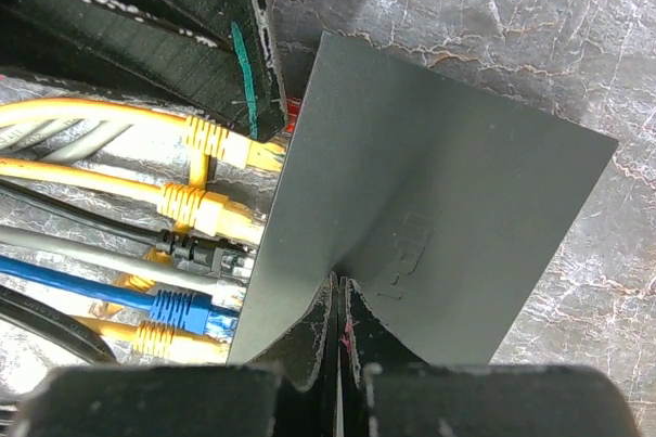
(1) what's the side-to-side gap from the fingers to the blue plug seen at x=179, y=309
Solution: 6.1 centimetres to the left or so.
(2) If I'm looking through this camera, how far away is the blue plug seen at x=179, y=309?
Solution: The camera is 16.1 centimetres from the blue plug seen at x=179, y=309.
